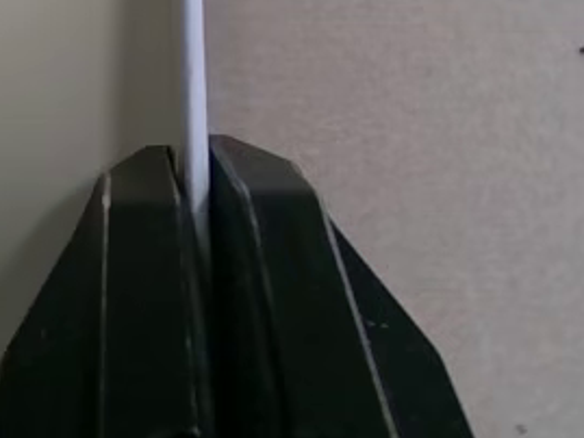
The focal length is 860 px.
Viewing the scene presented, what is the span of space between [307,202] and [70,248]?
2.1cm

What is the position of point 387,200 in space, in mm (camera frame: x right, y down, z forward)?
(12, -3, 112)

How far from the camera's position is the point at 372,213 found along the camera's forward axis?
11.1cm

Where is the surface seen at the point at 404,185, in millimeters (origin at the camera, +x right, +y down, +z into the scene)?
(14, -4, 113)

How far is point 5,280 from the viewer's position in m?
0.101

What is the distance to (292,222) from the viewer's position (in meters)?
0.074

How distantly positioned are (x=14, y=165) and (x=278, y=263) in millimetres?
51

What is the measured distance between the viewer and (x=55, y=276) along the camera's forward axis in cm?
7.1

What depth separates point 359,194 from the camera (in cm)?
11.1

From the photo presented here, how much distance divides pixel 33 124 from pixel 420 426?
67mm

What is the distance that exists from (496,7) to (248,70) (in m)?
0.036

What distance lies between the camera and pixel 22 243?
10.3 centimetres

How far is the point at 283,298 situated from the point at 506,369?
2.02 inches

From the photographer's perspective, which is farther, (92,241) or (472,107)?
(472,107)

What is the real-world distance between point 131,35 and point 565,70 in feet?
0.193

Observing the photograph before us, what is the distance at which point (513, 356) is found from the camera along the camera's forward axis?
4.35 inches

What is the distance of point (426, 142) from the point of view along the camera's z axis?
11.5 centimetres

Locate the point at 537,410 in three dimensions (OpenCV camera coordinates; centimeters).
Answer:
(2.8, 2.2, 11.0)

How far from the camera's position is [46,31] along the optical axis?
0.113m
